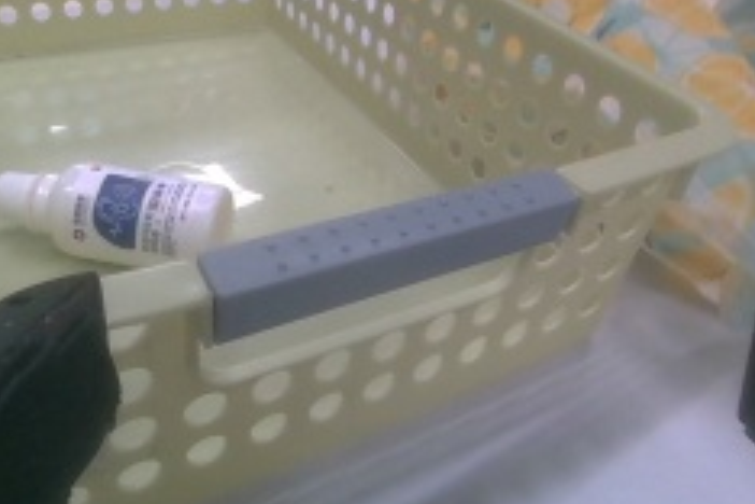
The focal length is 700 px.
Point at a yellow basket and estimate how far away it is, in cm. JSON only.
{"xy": [269, 53], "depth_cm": 37.0}
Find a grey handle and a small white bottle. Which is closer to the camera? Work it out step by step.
Grey handle: at (298, 273), depth ~ 11.8 cm
Small white bottle: at (124, 214), depth ~ 21.5 cm
Depths: 11.8 < 21.5
Closer: grey handle
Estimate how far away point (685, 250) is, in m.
0.267
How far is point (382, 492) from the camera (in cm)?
18.4
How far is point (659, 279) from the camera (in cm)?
26.2
